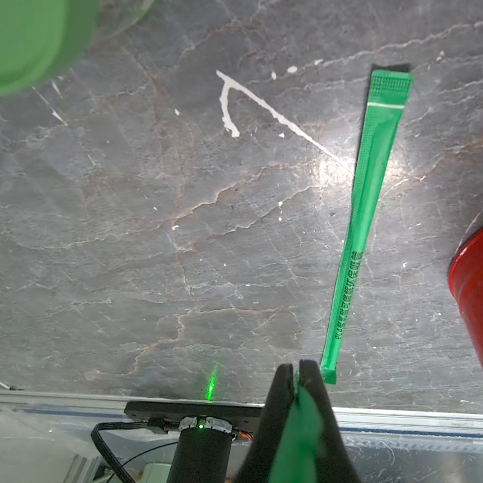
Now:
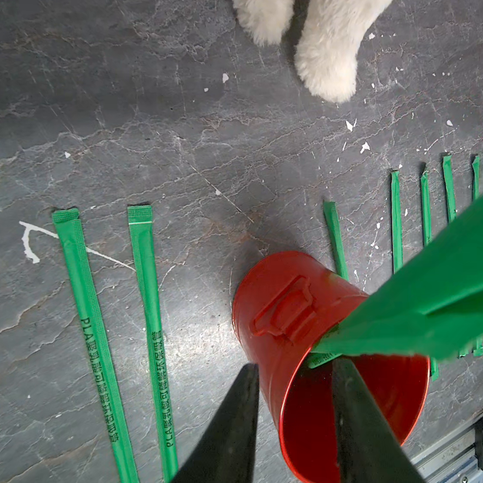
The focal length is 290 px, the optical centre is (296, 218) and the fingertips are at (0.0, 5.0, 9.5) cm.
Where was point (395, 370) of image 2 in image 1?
out of view
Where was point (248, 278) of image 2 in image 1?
out of view
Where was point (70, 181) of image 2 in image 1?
[292, 2]
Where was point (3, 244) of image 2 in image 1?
[198, 104]
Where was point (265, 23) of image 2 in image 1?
out of view
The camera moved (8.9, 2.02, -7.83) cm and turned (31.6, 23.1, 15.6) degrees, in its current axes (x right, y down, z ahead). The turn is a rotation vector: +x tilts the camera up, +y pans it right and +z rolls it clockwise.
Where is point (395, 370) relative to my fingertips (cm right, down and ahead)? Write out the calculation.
In image 1: out of view, so can't triangulate
Depth by eye: about 18.7 cm
Right of the camera: about 6.4 cm
Down from the camera: about 9.2 cm
From the fingertips = (right, down, depth) - fingertips = (6.4, 9.2, 18.7) - (0.0, 5.0, 9.5) = (6.4, 4.2, 9.2) cm
Between the fingers? no
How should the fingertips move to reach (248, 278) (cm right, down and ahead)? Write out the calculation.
In image 1: out of view, so can't triangulate
Depth by eye: about 22.7 cm
Right of the camera: about -3.8 cm
Down from the camera: about 4.4 cm
From the fingertips = (right, down, depth) - fingertips = (-3.8, 4.4, 22.7) - (0.0, 5.0, 9.5) = (-3.8, -0.6, 13.2) cm
Between the fingers? no
